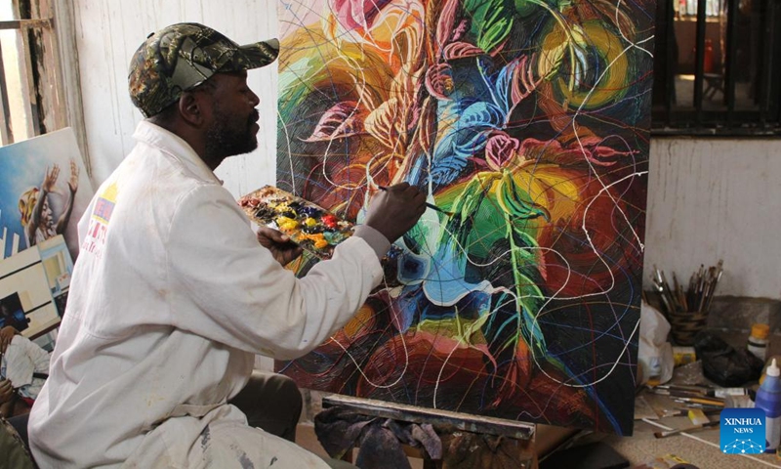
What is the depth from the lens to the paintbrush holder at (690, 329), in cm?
314.6
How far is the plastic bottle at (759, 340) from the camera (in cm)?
300.6
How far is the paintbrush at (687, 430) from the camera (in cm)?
270.3
